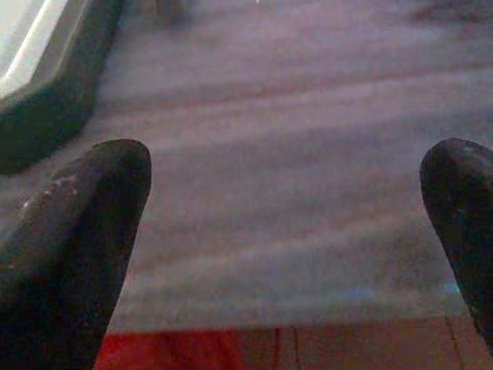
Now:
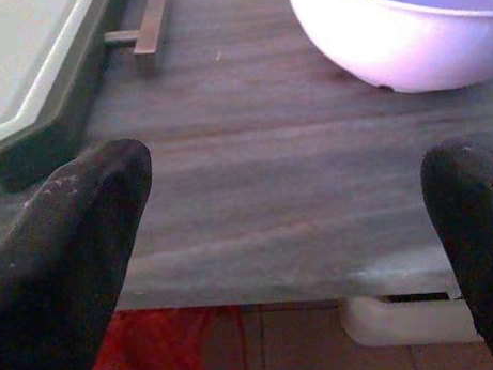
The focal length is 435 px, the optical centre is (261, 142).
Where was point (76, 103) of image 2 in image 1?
[83, 58]
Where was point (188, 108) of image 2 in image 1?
[225, 62]
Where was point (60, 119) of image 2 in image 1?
[61, 79]
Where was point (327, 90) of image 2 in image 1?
[403, 35]
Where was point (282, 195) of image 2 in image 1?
[358, 175]
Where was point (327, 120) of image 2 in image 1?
[407, 74]
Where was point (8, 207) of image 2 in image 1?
[0, 196]
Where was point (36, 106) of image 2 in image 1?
[31, 63]
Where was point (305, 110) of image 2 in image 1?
[376, 62]
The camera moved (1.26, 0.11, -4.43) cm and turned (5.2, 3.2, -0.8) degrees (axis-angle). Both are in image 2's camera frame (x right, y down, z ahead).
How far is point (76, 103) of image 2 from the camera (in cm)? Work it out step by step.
Match in image 1: (83, 58)
Lens distortion: small
Corrected for the turn = (83, 58) rotated by (-5.2, -3.2, 0.8) degrees = (58, 94)
Disparity in x = 58 − 76 = -18 px
Pixels from centre = 58 − 261 = -203 px
Depth = (focal length × move right − pixels from centre × move ahead) / disparity = (435 × 1.26 − (-203) × (-4.43)) / (-18) = (548.1 − 899.29) / (-18) = -351.19 / (-18) = 19.5 cm
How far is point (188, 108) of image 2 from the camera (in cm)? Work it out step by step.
Match in image 1: (225, 62)
Lens distortion: small
Corrected for the turn = (225, 62) rotated by (-5.2, -3.2, 0.8) degrees = (202, 101)
Disparity in x = 202 − 188 = 14 px
Pixels from centre = 202 − 261 = -59 px
Depth = (focal length × move right − pixels from centre × move ahead) / disparity = (435 × 1.26 − (-59) × (-4.43)) / 14 = (548.1 − 261.37) / 14 = 286.73 / 14 = 20.5 cm
